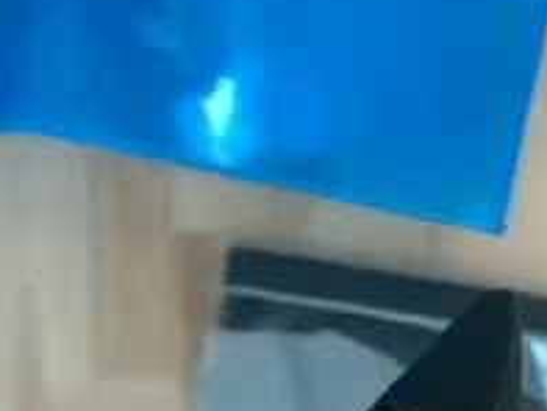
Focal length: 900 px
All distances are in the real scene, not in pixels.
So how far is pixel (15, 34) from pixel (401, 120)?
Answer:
roughly 11.8 cm
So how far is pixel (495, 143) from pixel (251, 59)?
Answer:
roughly 8.1 cm
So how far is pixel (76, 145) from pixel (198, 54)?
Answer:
roughly 5.5 cm
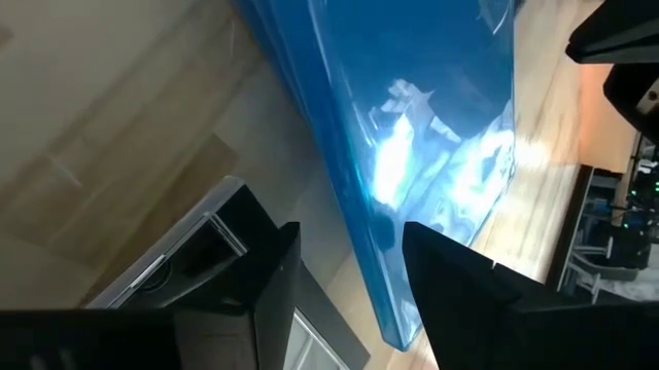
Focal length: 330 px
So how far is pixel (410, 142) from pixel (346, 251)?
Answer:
roughly 6.4 cm
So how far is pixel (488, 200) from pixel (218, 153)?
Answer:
roughly 13.3 cm
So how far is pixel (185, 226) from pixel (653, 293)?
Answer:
roughly 523.5 cm
